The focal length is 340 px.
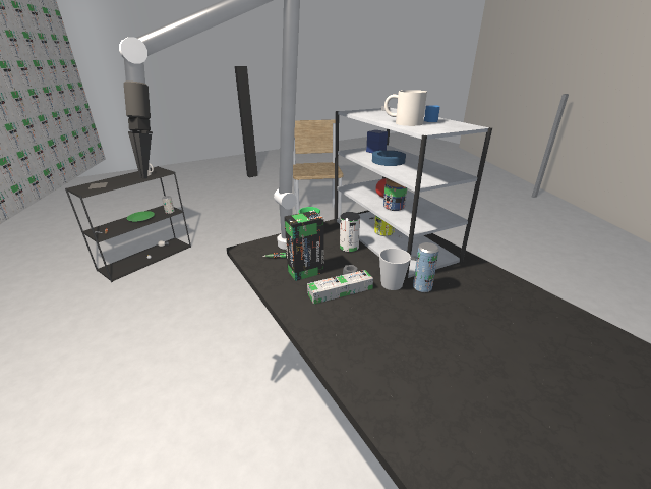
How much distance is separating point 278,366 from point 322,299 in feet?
3.162

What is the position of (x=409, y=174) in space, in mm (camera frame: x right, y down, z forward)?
(242, -201, 993)

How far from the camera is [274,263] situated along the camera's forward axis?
3.598ft

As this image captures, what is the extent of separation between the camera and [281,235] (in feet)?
3.894

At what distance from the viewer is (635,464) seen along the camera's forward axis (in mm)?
557

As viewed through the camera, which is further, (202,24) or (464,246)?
(464,246)

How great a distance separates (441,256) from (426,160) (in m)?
0.316

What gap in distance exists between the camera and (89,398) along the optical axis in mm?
1570

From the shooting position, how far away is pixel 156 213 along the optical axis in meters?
2.604

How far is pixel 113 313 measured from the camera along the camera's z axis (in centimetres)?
209.0

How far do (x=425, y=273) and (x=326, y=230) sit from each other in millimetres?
477

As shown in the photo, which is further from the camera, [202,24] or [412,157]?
[412,157]

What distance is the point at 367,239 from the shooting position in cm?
121.4

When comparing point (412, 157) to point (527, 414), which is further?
point (412, 157)

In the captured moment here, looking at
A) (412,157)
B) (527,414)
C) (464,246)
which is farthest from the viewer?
(412,157)

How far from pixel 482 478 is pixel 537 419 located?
0.562 feet

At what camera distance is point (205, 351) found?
181.6cm

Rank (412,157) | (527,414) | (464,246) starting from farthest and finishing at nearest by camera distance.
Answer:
(412,157) → (464,246) → (527,414)

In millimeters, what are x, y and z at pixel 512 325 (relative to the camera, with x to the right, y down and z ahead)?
(456, 198, 843)

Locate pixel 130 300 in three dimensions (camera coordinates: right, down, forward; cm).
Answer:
(-124.5, 35.4, 220.3)

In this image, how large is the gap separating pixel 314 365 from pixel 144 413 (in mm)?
1186

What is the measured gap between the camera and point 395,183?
1056 mm

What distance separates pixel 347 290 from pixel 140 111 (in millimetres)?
677
